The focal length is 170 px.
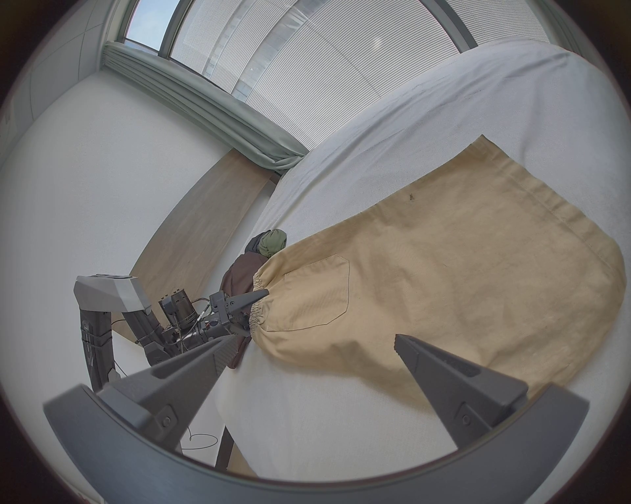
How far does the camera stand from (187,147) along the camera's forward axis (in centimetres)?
93.7

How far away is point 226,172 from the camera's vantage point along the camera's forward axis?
3.525 feet

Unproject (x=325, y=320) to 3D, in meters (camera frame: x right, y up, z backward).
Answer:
(0.013, -0.090, -0.214)

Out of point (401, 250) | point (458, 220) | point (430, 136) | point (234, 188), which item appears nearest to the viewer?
point (458, 220)

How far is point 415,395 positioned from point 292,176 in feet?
3.72

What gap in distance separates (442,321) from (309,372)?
181 millimetres

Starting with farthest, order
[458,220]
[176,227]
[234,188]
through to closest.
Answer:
[234,188] → [176,227] → [458,220]

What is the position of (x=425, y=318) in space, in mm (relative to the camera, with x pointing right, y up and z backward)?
(107, -64, -142)

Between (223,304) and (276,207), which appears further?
(276,207)

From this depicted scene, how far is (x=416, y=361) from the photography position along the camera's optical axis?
0.07m

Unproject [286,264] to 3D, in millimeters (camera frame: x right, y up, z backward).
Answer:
(-56, -23, -324)

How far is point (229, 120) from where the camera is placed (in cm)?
95.0

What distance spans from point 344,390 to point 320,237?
8.97 inches

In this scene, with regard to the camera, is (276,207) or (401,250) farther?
(276,207)

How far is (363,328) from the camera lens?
0.18m

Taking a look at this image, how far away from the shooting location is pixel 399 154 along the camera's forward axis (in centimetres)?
30.7

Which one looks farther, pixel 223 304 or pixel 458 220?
pixel 223 304

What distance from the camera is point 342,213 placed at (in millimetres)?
357

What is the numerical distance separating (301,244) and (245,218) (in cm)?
97.4

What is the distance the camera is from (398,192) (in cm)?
22.5

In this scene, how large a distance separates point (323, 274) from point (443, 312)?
18.4 cm

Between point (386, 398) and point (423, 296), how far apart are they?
0.356ft

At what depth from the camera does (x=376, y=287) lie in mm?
205
